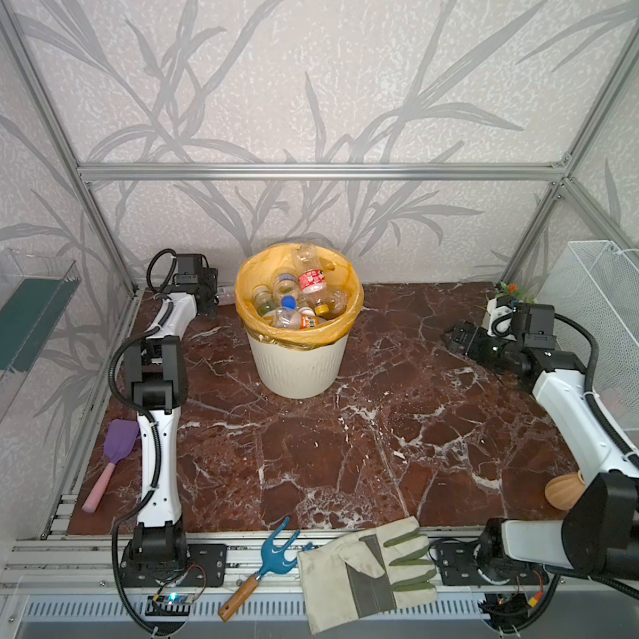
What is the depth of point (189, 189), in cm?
101.5
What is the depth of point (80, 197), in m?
0.988
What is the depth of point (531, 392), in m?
0.602
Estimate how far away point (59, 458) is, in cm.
91.7
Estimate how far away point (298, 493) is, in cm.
84.1
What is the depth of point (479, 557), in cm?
72.8
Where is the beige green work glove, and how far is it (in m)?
(390, 565), 0.741 m
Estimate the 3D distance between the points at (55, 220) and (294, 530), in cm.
87.0
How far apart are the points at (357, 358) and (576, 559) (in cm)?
65.9
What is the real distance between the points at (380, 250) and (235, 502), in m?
0.788
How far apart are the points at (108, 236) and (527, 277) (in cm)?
121.1
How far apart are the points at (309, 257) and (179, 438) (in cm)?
52.1
